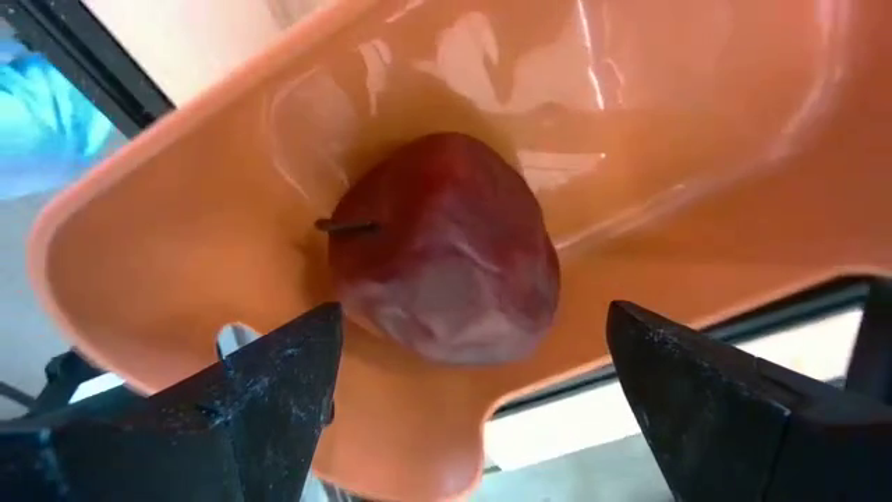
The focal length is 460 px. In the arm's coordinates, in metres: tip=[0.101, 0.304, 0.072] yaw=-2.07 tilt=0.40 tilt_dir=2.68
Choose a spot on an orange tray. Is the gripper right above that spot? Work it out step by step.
Orange tray: pixel (181, 239)
Going straight down, the gripper lands at: (481, 271)
Gap right in the image ~ -0.075 m
Gap up in the image ~ 0.013 m
Image right, in the arm's axes = (cos(yaw), sin(yaw)) = (cos(-2.07), sin(-2.07)) = (-0.479, -0.878)
Image up, in the arm's axes = (-sin(yaw), cos(yaw)) = (0.878, -0.479)
Move = gap right * image right + gap up * image up = -0.075 * (-0.479, -0.878) + 0.013 * (0.878, -0.479) = (0.047, 0.060) m
Goal = tip + move = (0.101, 0.304) + (0.047, 0.060) = (0.148, 0.364) m
Distance to move = sqrt(0.047**2 + 0.060**2) = 0.076 m
Lined up (within 0.02 m)? 0.076 >= 0.02, so no
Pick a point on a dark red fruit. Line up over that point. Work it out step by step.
Dark red fruit: pixel (445, 250)
Going straight down, the gripper lands at: (481, 271)
Gap right in the image ~ -0.009 m
Gap up in the image ~ 0.006 m
Image right, in the arm's axes = (cos(yaw), sin(yaw)) = (cos(-2.07), sin(-2.07)) = (-0.479, -0.878)
Image up, in the arm's axes = (-sin(yaw), cos(yaw)) = (0.878, -0.479)
Move = gap right * image right + gap up * image up = -0.009 * (-0.479, -0.878) + 0.006 * (0.878, -0.479) = (0.010, 0.005) m
Goal = tip + move = (0.101, 0.304) + (0.010, 0.005) = (0.111, 0.309) m
Distance to move = sqrt(0.010**2 + 0.005**2) = 0.011 m
Lined up already (within 0.02 m)? 0.011 < 0.02, so yes
